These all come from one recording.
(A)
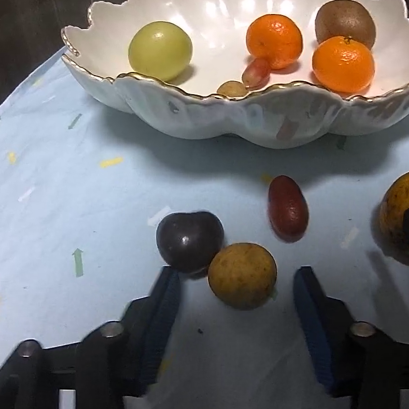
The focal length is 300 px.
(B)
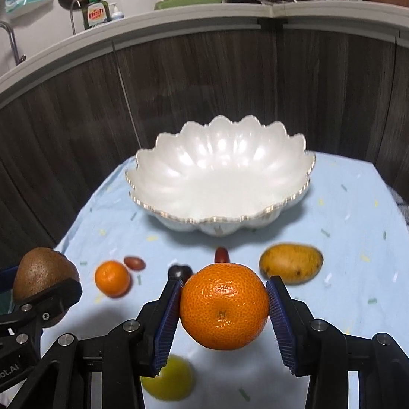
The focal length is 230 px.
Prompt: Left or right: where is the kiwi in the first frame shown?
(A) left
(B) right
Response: (B) right

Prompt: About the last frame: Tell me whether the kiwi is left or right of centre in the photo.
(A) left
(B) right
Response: (A) left

